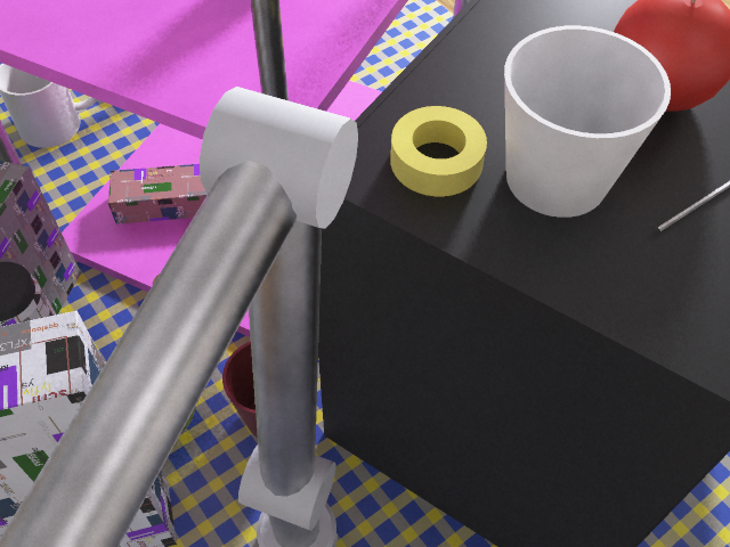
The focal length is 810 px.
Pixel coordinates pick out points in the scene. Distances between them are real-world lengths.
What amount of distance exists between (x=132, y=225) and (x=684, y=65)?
2.109ft

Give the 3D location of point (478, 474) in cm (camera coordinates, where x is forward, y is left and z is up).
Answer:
(64.4, -9.1, -16.1)

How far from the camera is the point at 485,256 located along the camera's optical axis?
17.77 inches

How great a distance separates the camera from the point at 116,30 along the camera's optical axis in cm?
66.7

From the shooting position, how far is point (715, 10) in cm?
47.0

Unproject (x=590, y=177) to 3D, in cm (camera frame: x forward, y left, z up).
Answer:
(43.0, -12.0, 5.2)

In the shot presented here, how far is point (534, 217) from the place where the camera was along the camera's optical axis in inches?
18.44

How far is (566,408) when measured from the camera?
0.496 metres

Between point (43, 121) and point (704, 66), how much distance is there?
0.778m

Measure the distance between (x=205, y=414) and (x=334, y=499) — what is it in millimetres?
156

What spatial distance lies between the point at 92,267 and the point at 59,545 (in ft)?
2.117

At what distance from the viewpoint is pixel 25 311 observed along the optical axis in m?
0.716

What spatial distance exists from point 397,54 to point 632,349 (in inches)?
31.01

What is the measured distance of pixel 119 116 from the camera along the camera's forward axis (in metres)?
1.043

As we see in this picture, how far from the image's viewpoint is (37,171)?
988 millimetres

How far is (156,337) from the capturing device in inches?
12.89

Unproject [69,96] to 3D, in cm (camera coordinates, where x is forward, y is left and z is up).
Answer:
(99.4, 36.3, 21.7)
